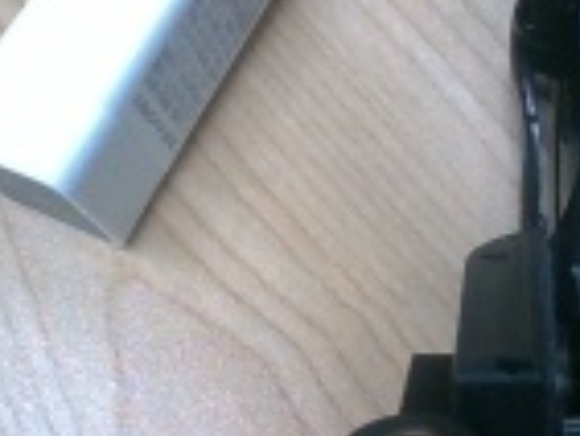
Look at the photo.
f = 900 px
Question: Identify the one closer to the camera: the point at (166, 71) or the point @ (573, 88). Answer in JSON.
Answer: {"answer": "point @ (573, 88)"}

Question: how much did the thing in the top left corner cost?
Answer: Can't tell its price from a photo.

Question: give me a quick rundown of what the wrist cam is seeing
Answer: A pale surface with visible wood grain fills most of the view. A silver, box-like object with blurry printing on its side comes in from the upper left, and dark black hardware runs down the right edge. The image is soft, so fine details and text aren't readable.

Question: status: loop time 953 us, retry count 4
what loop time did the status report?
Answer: 953 us

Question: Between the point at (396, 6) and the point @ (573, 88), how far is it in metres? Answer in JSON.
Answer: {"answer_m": 0.04}

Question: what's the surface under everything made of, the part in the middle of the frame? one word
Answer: Wood

